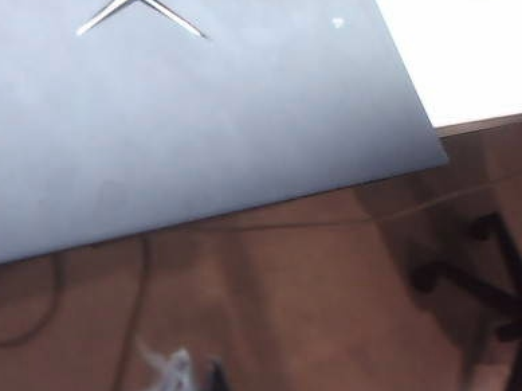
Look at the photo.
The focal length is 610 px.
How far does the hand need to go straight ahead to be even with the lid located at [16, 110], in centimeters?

10.6 centimeters

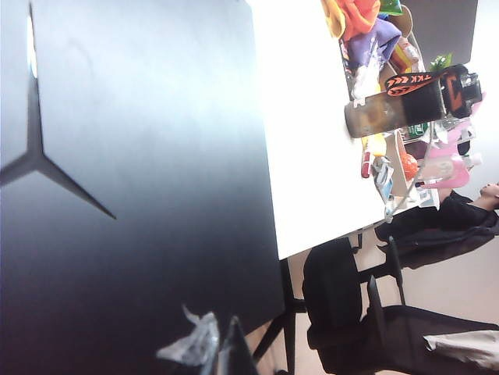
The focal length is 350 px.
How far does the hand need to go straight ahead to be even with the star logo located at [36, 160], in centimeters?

4.8 centimeters

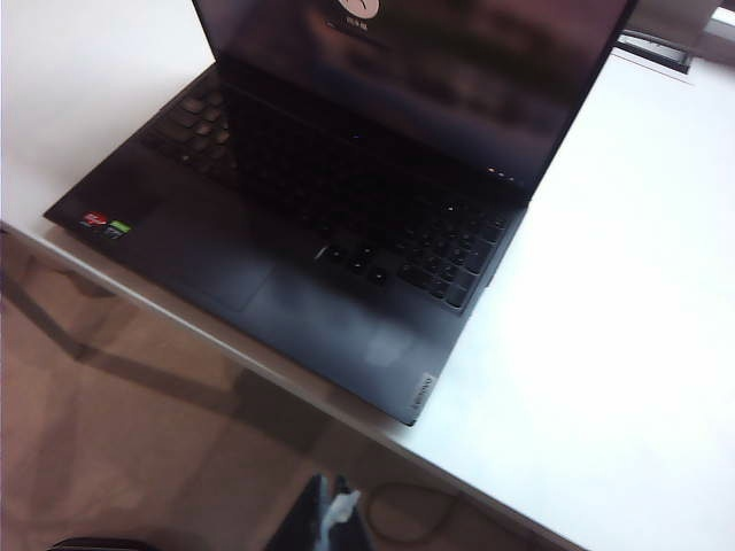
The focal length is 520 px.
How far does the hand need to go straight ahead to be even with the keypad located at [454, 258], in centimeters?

33.1 centimeters

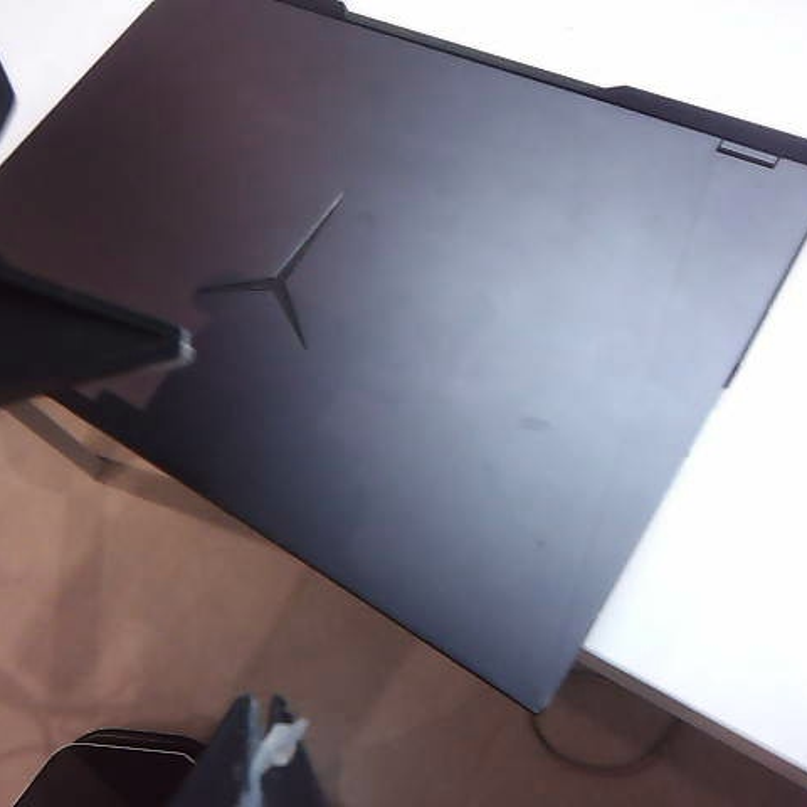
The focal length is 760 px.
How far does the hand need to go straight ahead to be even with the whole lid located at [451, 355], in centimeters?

20.6 centimeters

